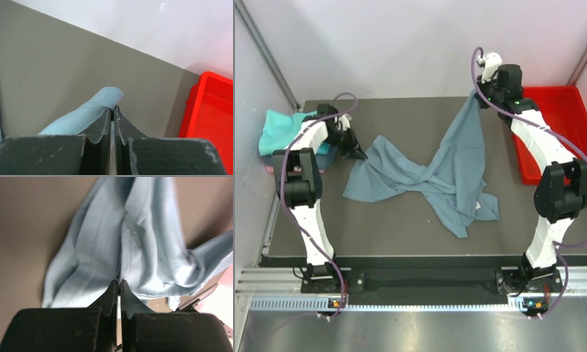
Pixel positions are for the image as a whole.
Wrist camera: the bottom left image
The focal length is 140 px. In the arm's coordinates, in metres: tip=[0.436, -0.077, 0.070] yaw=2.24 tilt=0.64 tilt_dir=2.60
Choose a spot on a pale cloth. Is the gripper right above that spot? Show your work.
Pale cloth: pixel (145, 243)
Where the gripper would land: (102, 265)
Gap right in the image ≈ 0.059 m
Gap up in the image ≈ 0.016 m
Image right, in the arm's axes = (cos(yaw), sin(yaw)) = (cos(2.24), sin(2.24)) = (-0.620, 0.784)
Image up, in the arm's axes = (-sin(yaw), cos(yaw)) = (-0.784, -0.620)
Move = gap right * image right + gap up * image up = 0.059 * (-0.620, 0.784) + 0.016 * (-0.784, -0.620) = (-0.049, 0.036) m
New position = tip + move = (0.436, -0.077) + (-0.049, 0.036) = (0.387, -0.041) m
Length of the move = sqrt((-0.049)^2 + 0.036^2) = 0.061 m
Lined up (within 0.02 m)? 0.061 >= 0.02, so no
